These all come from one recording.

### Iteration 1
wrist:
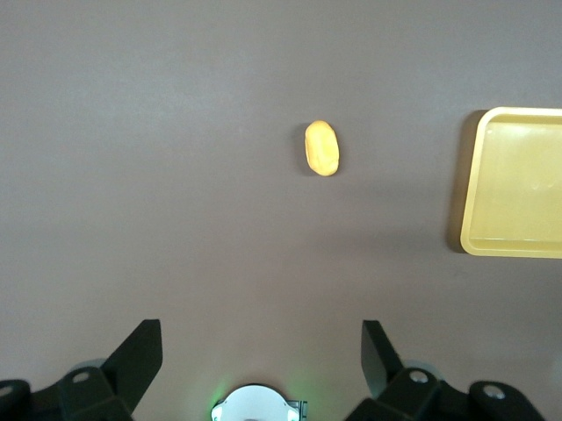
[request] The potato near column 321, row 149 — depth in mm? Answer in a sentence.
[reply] The potato near column 321, row 149 sits 544 mm from the camera.
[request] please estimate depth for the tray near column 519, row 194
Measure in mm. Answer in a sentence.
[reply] From the lens, the tray near column 519, row 194 is about 608 mm away.

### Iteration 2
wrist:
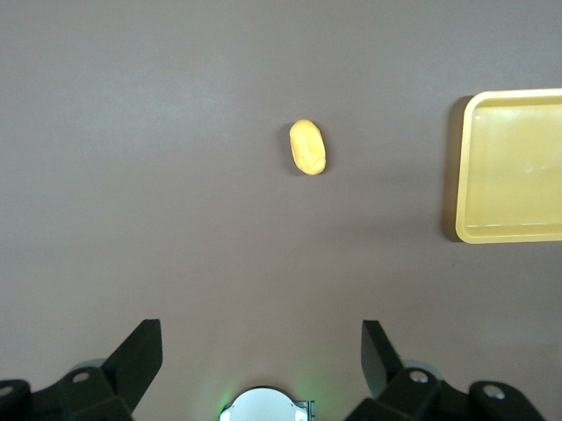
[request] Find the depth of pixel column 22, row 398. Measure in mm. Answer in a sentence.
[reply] The distance between the lens and pixel column 22, row 398 is 96 mm.
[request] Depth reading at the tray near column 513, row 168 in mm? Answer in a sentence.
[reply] From the lens, the tray near column 513, row 168 is about 594 mm away.

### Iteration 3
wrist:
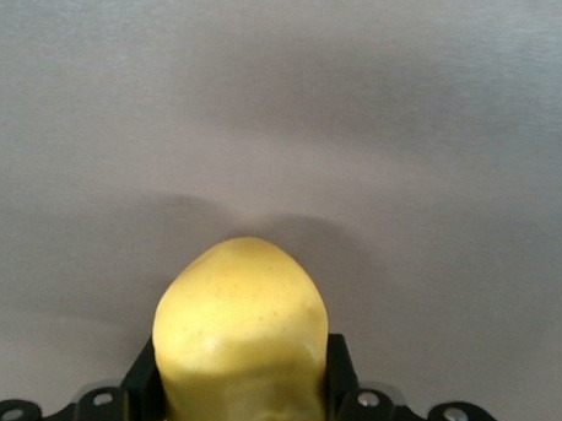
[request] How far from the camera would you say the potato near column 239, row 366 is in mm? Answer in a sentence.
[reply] The distance between the lens and the potato near column 239, row 366 is 123 mm.
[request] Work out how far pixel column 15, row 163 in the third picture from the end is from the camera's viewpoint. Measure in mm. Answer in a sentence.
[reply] Looking through the camera, pixel column 15, row 163 in the third picture from the end is about 621 mm away.

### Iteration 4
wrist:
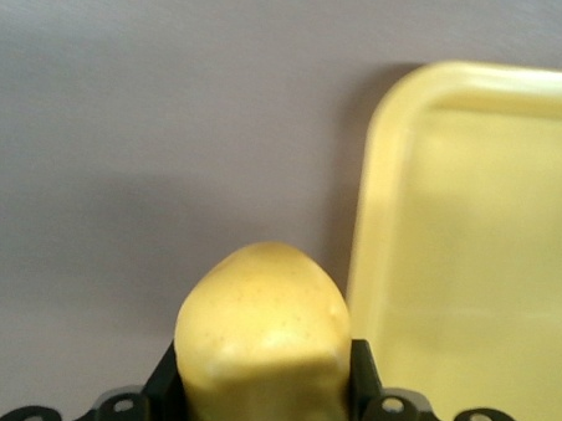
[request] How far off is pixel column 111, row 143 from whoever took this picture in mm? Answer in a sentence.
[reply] The distance between the lens and pixel column 111, row 143 is 241 mm.
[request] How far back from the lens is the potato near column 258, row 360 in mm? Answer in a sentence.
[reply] The estimated depth of the potato near column 258, row 360 from the camera is 120 mm.
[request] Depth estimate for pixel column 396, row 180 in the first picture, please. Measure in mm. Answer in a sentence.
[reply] Pixel column 396, row 180 in the first picture is at a depth of 611 mm.
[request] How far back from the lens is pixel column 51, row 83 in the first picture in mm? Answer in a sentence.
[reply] Pixel column 51, row 83 in the first picture lies at roughly 589 mm from the camera.

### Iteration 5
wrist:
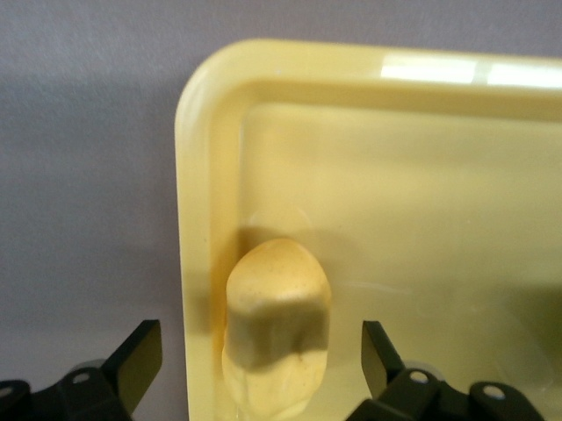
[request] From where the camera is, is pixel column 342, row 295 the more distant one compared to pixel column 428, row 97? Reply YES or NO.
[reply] YES

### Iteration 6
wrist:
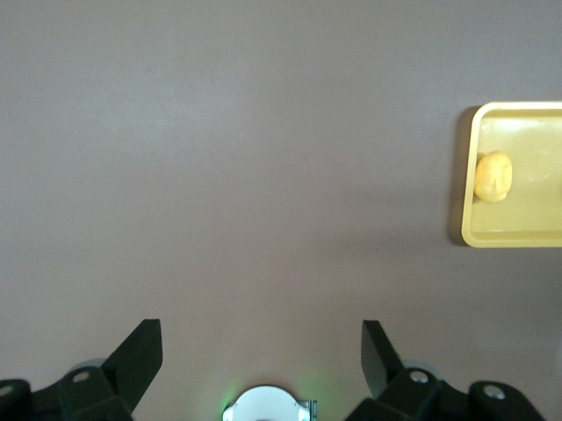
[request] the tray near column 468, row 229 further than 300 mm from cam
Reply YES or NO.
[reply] YES
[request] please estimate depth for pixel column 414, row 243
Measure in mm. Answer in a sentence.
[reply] The depth at pixel column 414, row 243 is 650 mm.
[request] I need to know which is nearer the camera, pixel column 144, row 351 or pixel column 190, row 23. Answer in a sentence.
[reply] The nearer to the camera, of pixel column 144, row 351 and pixel column 190, row 23, is pixel column 144, row 351.
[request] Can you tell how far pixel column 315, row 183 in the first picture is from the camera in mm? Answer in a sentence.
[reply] Pixel column 315, row 183 in the first picture has a depth from the camera of 615 mm.
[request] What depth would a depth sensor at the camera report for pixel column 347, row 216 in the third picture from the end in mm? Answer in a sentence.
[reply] The photo places pixel column 347, row 216 in the third picture from the end at a depth of 246 mm.
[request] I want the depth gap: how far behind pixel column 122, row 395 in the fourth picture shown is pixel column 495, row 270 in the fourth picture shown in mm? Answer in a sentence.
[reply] Pixel column 495, row 270 in the fourth picture shown is farther from the camera than pixel column 122, row 395 in the fourth picture shown by 127 mm.
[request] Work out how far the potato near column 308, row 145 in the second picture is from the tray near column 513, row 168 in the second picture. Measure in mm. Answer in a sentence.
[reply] A string stretched from the potato near column 308, row 145 in the second picture to the tray near column 513, row 168 in the second picture would measure 372 mm.
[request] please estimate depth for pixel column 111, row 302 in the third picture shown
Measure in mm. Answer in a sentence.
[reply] The photo places pixel column 111, row 302 in the third picture shown at a depth of 173 mm.
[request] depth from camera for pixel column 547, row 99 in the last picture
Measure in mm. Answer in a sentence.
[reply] The depth at pixel column 547, row 99 in the last picture is 595 mm.
